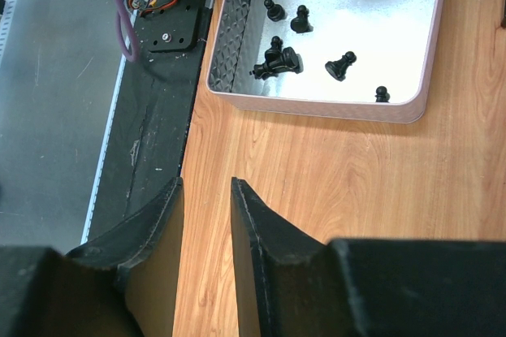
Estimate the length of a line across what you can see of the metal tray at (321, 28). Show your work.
Physical size ≈ 17.8 cm
Opposite edges: (220, 19), (435, 39)
Size in pixels = sqrt((435 - 220)^2 + (39 - 19)^2) = 216 px
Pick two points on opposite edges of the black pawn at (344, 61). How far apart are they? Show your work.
Physical size ≈ 2.6 cm
Opposite edges: (331, 75), (353, 52)
Size in pixels = sqrt((353 - 331)^2 + (75 - 52)^2) = 32 px
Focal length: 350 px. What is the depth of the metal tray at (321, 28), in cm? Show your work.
Depth = focal length * physical size / size in pixels = 350 * 17.8 / 216 = 28.8 cm
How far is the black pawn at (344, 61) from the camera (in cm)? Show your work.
Depth = focal length * physical size / size in pixels = 350 * 2.6 / 32 = 28.4 cm
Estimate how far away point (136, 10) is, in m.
0.46
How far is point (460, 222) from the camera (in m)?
0.24
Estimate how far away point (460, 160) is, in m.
0.24
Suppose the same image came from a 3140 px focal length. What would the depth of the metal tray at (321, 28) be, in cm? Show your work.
Depth = focal length * physical size / size in pixels = 3140 * 17.8 / 216 = 258.8 cm
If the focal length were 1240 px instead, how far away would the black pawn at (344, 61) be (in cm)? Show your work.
Depth = focal length * physical size / size in pixels = 1240 * 2.6 / 32 = 100.8 cm
